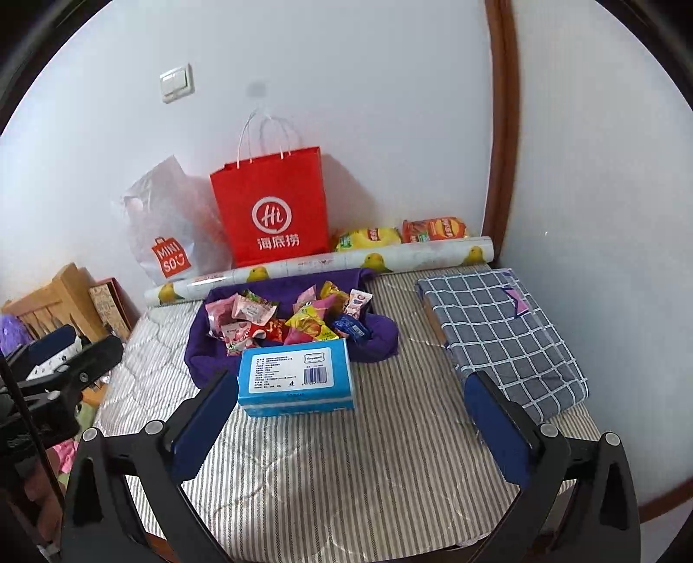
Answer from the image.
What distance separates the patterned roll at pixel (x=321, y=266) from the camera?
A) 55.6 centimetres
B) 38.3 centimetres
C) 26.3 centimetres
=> A
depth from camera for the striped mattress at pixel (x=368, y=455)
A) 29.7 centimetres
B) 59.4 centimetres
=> A
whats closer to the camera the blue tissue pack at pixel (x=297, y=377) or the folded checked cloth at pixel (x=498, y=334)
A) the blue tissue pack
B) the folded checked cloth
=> A
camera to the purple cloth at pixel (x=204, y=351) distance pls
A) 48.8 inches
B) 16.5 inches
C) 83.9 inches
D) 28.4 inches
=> B
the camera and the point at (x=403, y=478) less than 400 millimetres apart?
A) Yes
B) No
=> A
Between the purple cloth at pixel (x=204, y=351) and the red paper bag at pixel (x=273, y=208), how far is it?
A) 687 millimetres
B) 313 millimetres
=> B
